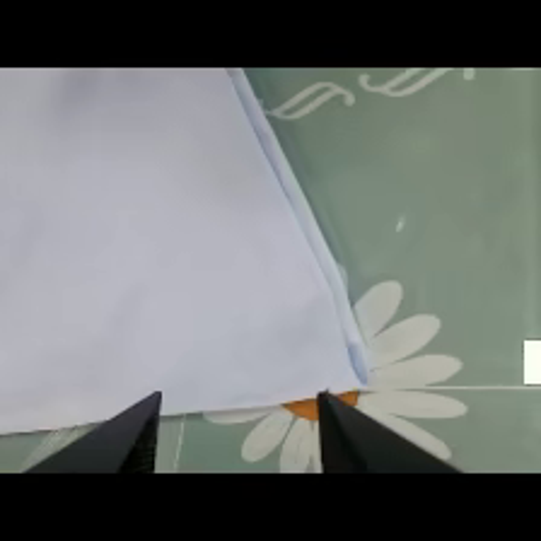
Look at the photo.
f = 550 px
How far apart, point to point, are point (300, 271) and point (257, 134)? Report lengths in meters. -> 0.058 m
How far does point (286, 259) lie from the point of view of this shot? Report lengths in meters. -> 0.227 m
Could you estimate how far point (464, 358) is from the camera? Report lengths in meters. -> 0.227 m
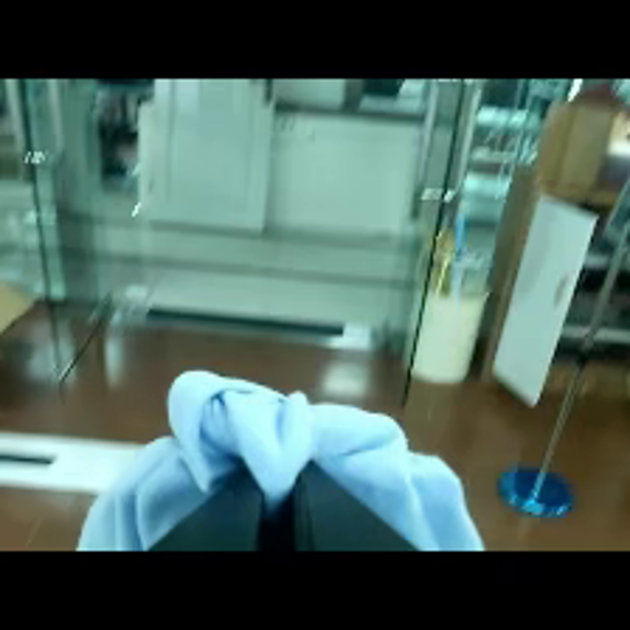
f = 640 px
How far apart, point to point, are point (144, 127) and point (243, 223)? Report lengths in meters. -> 0.528 m
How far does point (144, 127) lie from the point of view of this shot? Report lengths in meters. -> 2.487 m
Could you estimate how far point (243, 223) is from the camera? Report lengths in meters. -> 2.654 m
